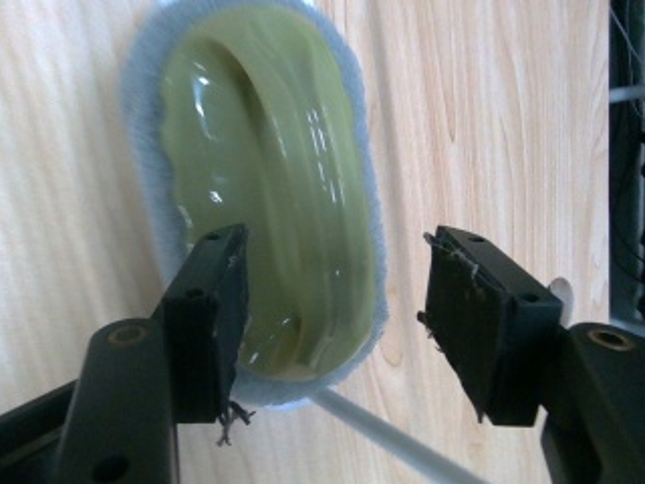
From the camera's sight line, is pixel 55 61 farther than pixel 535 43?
No

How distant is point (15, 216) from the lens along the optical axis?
0.135 meters

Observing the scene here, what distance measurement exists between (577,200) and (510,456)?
20.0 cm

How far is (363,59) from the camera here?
21.2 centimetres

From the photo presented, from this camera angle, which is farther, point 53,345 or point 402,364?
point 402,364

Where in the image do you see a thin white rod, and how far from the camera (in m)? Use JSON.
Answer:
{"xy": [383, 440], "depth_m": 0.142}

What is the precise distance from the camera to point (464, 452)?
0.299m

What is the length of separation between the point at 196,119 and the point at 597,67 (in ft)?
1.095

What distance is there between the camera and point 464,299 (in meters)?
0.088

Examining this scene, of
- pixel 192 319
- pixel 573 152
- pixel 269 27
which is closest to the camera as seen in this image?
pixel 192 319

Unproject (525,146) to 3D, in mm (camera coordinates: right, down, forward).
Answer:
(133, -63, 298)

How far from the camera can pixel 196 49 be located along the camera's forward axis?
4.89 inches

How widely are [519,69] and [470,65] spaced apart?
4.8cm

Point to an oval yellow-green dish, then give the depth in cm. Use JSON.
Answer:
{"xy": [273, 182], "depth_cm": 13.6}

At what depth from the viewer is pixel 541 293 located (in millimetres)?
76

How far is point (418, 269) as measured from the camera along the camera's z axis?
25.2cm

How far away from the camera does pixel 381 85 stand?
221mm

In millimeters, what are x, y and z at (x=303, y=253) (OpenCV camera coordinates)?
(-6, 3, 136)

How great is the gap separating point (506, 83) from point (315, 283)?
21.3 centimetres
